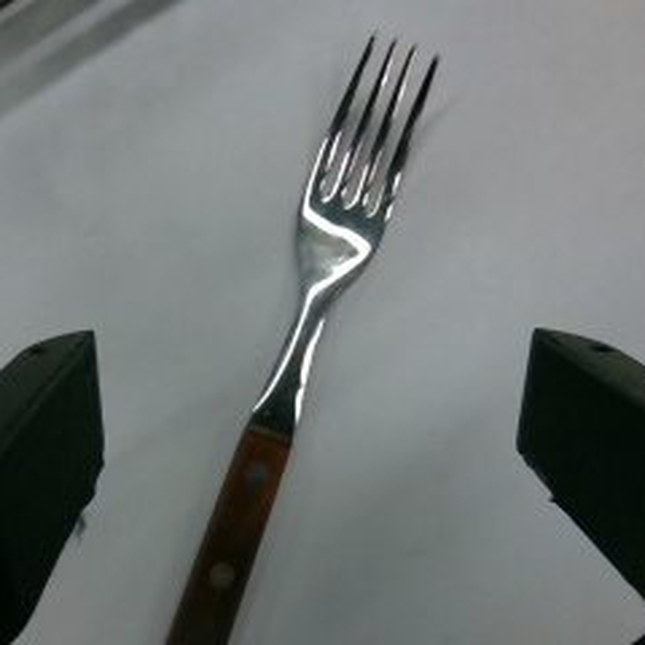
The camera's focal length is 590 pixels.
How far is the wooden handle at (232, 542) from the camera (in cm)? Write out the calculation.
Real span: about 1.3 cm
Opposite edges: (208, 534), (256, 550)
Span in pixels = sqrt((256 - 208)^2 + (550 - 534)^2) = 51 px
Depth = focal length * real span / span in pixels = 590 * 1.3 / 51 = 15.0 cm
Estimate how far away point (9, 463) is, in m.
0.067
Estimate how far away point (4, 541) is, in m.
0.066
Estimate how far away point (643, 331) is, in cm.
16.3
